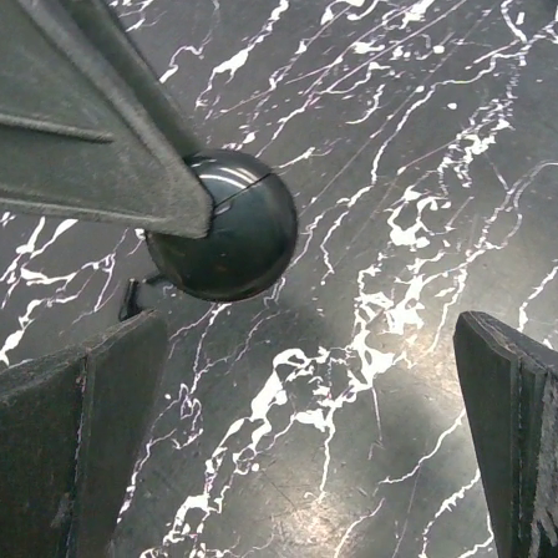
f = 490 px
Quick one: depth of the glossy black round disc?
roughly 148mm

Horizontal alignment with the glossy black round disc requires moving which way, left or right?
left

